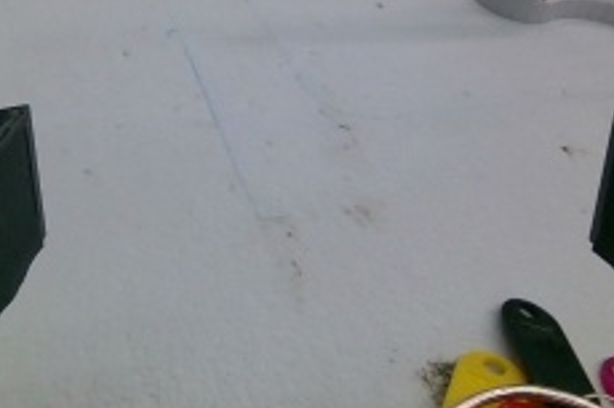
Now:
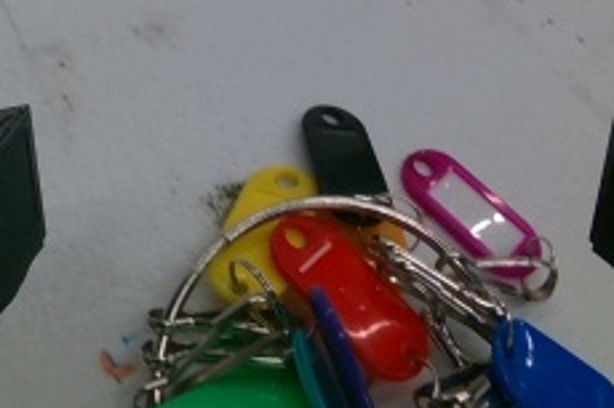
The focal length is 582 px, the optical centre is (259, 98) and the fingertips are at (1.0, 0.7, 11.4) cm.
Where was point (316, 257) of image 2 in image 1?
out of view
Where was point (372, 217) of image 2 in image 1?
out of view
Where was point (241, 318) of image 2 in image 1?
out of view
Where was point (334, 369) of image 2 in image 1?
out of view
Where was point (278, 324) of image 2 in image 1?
out of view
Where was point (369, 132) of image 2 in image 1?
[565, 330]
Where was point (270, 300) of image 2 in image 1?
out of view
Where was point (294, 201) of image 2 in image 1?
[508, 388]
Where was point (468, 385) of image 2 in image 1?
out of view
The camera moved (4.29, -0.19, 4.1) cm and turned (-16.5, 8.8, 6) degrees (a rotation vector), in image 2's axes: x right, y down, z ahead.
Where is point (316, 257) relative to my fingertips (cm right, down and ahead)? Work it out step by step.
In image 1: out of view, so can't triangulate
Depth by eye ≈ 14.6 cm
Right of the camera = (x − centre x) × depth / focal length = (316 − 259) × 14.6 / 582 = 1.4 cm
Down from the camera = (y − centre y) × depth / focal length = (257 − 98) × 14.6 / 582 = 4.0 cm
From the fingertips = (right, down, depth) − fingertips = (1.4, 4.0, 14.6) − (1.0, 0.7, 11.4) = (0.4, 3.3, 3.2) cm
Would closing now pinch that exact spot? no
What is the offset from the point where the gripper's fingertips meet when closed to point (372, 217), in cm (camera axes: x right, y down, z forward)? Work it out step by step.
In image 1: out of view, so can't triangulate
Depth by eye ≈ 15.6 cm
Right of the camera = (x − centre x) × depth / focal length = (372 − 259) × 15.6 / 582 = 3.0 cm
Down from the camera = (y − centre y) × depth / focal length = (217 − 98) × 15.6 / 582 = 3.2 cm
From the fingertips = (right, down, depth) − fingertips = (3.0, 3.2, 15.6) − (1.0, 0.7, 11.4) = (2.0, 2.5, 4.2) cm
Would closing now pinch that exact spot? no
